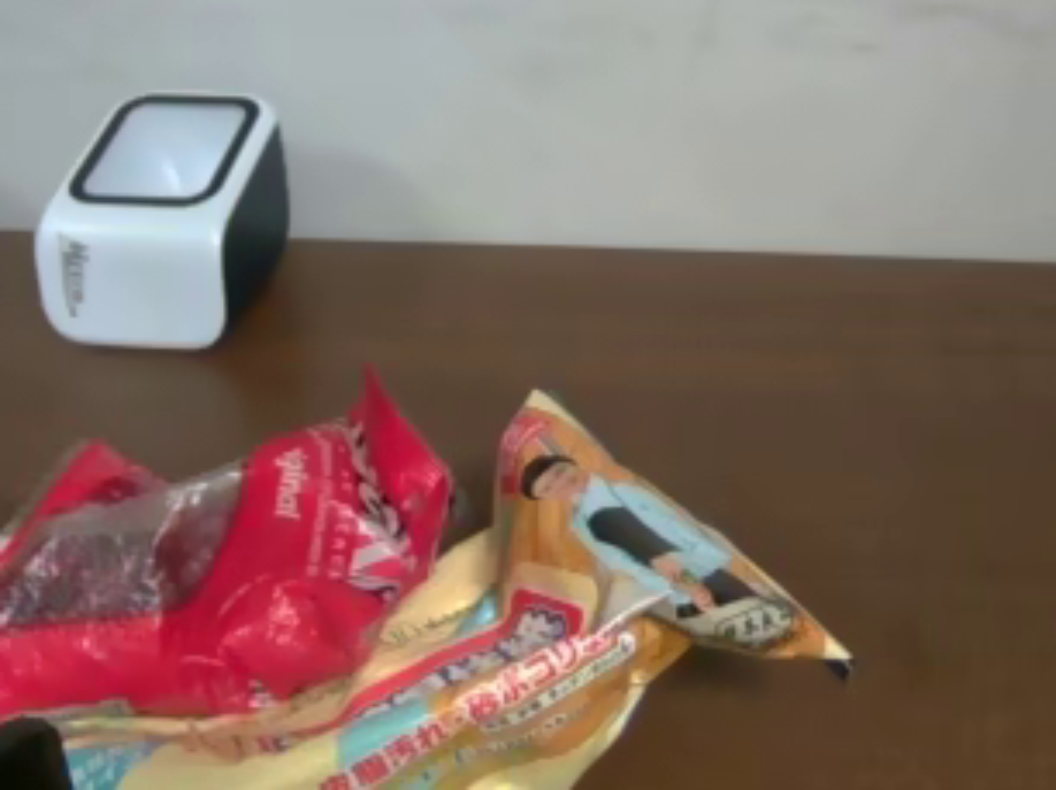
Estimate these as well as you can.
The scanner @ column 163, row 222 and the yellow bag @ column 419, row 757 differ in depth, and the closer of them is the yellow bag.
